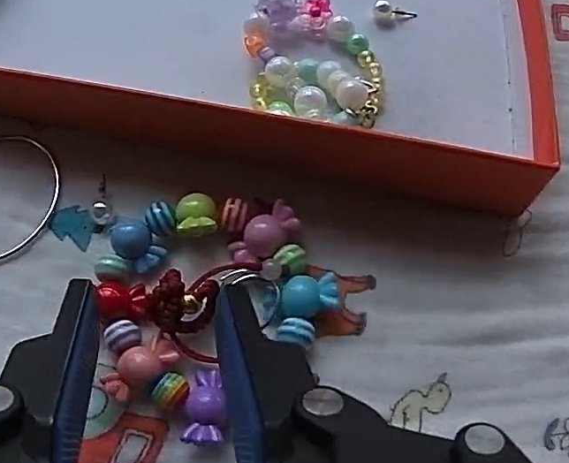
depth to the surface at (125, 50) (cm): 19
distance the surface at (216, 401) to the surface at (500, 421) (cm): 8
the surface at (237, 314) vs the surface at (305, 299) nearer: surface at (237, 314)
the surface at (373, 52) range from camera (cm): 19
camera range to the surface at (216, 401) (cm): 13
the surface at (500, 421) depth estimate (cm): 14
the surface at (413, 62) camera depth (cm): 18
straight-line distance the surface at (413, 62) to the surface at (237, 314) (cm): 12
